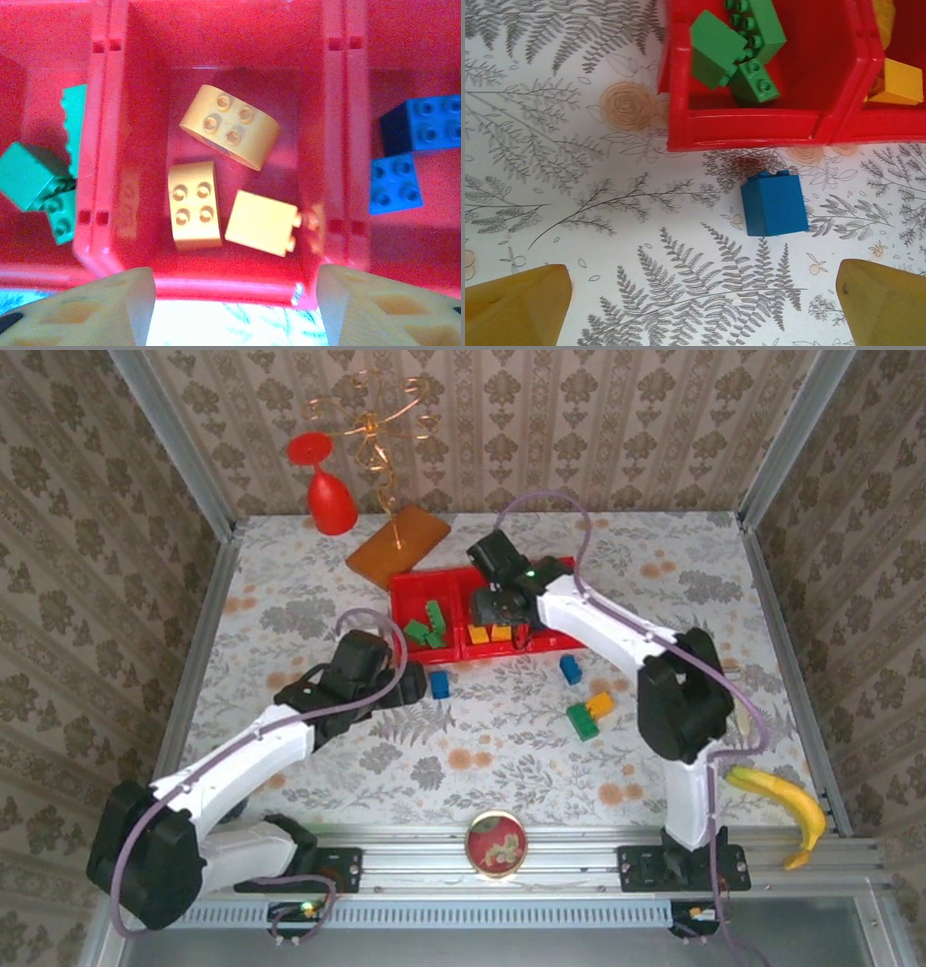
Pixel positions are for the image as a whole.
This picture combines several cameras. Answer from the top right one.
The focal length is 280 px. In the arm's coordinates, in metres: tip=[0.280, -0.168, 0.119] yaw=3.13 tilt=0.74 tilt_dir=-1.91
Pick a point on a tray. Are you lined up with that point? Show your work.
Tray: pixel (746, 129)
Spot straight below the gripper: (660, 259)
Offset right in the image ≈ 0.050 m
Offset up in the image ≈ 0.083 m
Image right, in the arm's axes = (cos(yaw), sin(yaw)) = (cos(3.13), sin(3.13)) = (-1.000, 0.012)
Image up, in the arm's axes = (-sin(yaw), cos(yaw)) = (-0.012, -1.000)
Move = offset right × image right + offset up × image up = 0.050 × (-1.000, 0.012) + 0.083 × (-0.012, -1.000) = (-0.051, -0.082) m
New position = tip + move = (0.280, -0.168) + (-0.051, -0.082) = (0.229, -0.250) m
Length of the move = √((-0.051)² + (-0.082)²) = 0.097 m
Lined up (within 0.02 m)? 0.097 ≥ 0.02, so no
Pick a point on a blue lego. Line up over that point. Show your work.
Blue lego: pixel (774, 205)
Spot straight below the gripper: (660, 259)
Offset right in the image ≈ 0.070 m
Offset up in the image ≈ 0.034 m
Image right, in the arm's axes = (cos(yaw), sin(yaw)) = (cos(3.13), sin(3.13)) = (-1.000, 0.012)
Image up, in the arm's axes = (-sin(yaw), cos(yaw)) = (-0.012, -1.000)
Move = offset right × image right + offset up × image up = 0.070 × (-1.000, 0.012) + 0.034 × (-0.012, -1.000) = (-0.070, -0.033) m
New position = tip + move = (0.280, -0.168) + (-0.070, -0.033) = (0.210, -0.201) m
Length of the move = √((-0.070)² + (-0.033)²) = 0.077 m
Lined up to begin with (within 0.02 m)? 0.077 ≥ 0.02, so no
